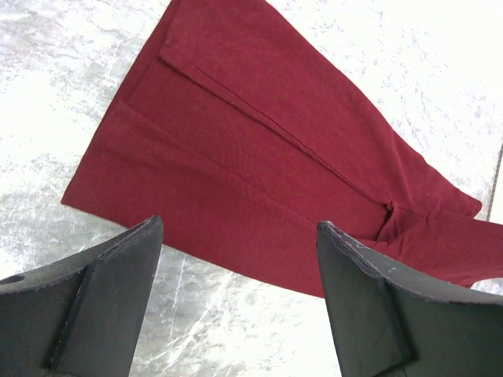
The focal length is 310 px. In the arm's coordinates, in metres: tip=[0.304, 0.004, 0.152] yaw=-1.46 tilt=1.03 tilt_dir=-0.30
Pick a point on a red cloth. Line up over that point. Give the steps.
Red cloth: pixel (233, 133)
Spot straight below the gripper: (155, 212)
Offset right in the picture ≈ 0.074 m
Offset up in the picture ≈ 0.076 m
Picture right, in the arm's axes = (cos(yaw), sin(yaw)) = (cos(-1.46), sin(-1.46)) = (0.111, -0.994)
Picture up, in the arm's axes = (-sin(yaw), cos(yaw)) = (0.994, 0.111)
Move = offset right · picture right + offset up · picture up = 0.074 · (0.111, -0.994) + 0.076 · (0.994, 0.111) = (0.084, -0.065) m
Target = tip + move = (0.304, 0.004) + (0.084, -0.065) = (0.388, -0.061) m
Distance to move = √(0.084² + (-0.065)²) = 0.106 m
Lined up to begin with (within 0.02 m)? 0.106 ≥ 0.02, so no
